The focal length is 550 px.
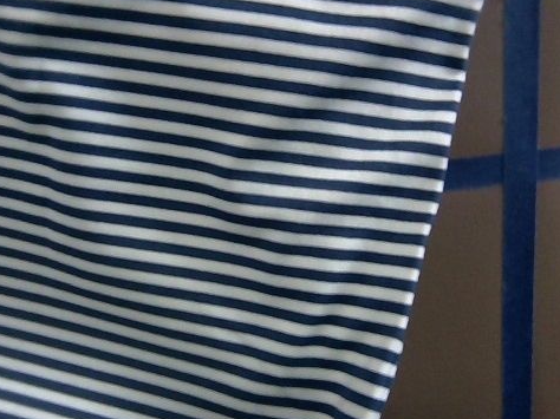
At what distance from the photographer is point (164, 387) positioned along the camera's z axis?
191 millimetres

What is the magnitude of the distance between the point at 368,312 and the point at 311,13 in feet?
0.31

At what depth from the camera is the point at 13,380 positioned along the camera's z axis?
19.7cm

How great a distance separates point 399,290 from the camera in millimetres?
175

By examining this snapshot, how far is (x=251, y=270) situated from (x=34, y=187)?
8.0 centimetres

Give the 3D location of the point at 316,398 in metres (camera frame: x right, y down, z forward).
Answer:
(0.012, 0.064, 0.182)

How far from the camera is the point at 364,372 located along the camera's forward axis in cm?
17.6

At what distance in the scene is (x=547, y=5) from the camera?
0.17 meters

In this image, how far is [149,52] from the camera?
17.5cm

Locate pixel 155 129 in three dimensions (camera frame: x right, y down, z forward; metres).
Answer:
(-0.041, -0.026, 0.179)

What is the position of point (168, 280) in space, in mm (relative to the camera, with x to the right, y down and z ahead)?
(-38, 24, 183)

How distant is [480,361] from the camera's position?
192 mm

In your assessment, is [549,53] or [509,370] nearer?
[549,53]

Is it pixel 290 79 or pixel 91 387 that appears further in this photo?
pixel 91 387

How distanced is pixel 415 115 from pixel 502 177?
0.04 m

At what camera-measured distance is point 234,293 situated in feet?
0.60

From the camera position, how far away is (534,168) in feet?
0.58

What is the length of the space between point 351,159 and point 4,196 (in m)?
0.12

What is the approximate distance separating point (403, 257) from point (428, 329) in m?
0.03

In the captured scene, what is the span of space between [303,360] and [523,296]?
0.08 m
